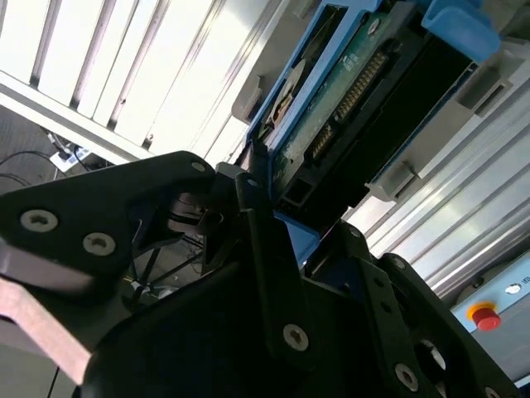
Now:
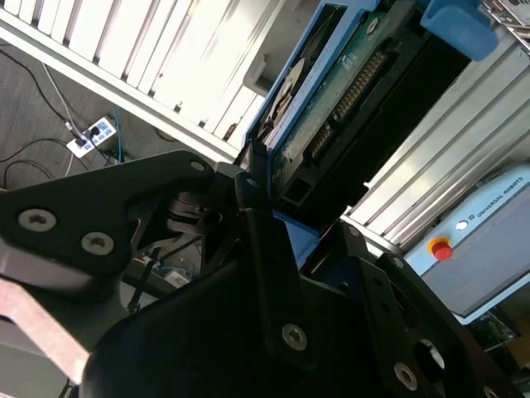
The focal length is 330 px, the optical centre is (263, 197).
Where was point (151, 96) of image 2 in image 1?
[112, 128]
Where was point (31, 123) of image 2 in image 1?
[10, 135]
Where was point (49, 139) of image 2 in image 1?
[31, 152]
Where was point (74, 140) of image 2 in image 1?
[57, 153]
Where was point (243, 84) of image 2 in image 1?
[232, 114]
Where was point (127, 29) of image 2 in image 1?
[72, 41]
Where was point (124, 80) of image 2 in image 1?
[75, 107]
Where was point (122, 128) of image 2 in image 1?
hidden
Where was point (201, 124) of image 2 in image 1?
hidden
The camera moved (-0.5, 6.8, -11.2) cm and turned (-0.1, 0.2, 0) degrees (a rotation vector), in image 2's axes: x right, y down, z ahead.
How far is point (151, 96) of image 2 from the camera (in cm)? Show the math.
Same point in image 1: (112, 128)
Lens distortion: small
With the camera's turn undone = (112, 128) rotated by (0.1, -0.2, 0) degrees = (111, 127)
Shift in x = 111 - 151 = -40 px
Pixels from centre = 111 - 263 = -152 px
Depth = (focal length * move right - pixels from centre * move ahead) / shift = (330 * (-0.5) - (-152) * (-11.2)) / (-40) = (-165 - 1702.4) / (-40) = -1867.4 / (-40) = 46.7 cm
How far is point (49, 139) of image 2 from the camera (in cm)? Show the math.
Same point in image 1: (31, 152)
Lens distortion: small
With the camera's turn undone = (31, 152) rotated by (0.1, -0.2, 0) degrees = (29, 151)
Shift in x = 29 - 49 = -20 px
Pixels from centre = 29 - 263 = -234 px
Depth = (focal length * move right - pixels from centre * move ahead) / shift = (330 * (-0.5) - (-234) * (-11.2)) / (-20) = (-165 - 2620.8) / (-20) = -2785.8 / (-20) = 139.3 cm
